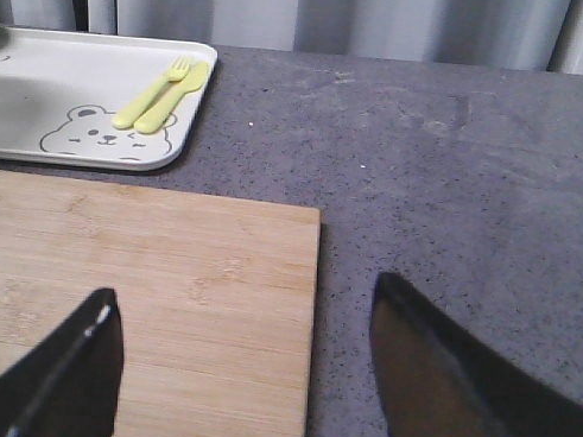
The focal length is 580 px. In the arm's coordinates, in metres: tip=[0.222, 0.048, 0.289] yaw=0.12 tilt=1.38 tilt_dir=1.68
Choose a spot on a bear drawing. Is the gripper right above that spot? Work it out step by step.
Bear drawing: pixel (107, 131)
Spot straight below the gripper: below the image
Gap right in the image: about -0.124 m
Gap up in the image: about 0.387 m
Image right, in the arm's axes = (cos(yaw), sin(yaw)) = (cos(0.12), sin(0.12)) = (0.993, 0.120)
Image up, in the arm's axes = (-sin(yaw), cos(yaw)) = (-0.120, 0.993)
Move = gap right * image right + gap up * image up = -0.124 * (0.993, 0.120) + 0.387 * (-0.120, 0.993) = (-0.170, 0.369) m
Goal = tip + move = (0.222, 0.048) + (-0.170, 0.369) = (0.052, 0.417) m
Distance to move = sqrt((-0.170)^2 + 0.369^2) = 0.406 m
Lined up (within 0.02 m)? 0.406 >= 0.02, so no
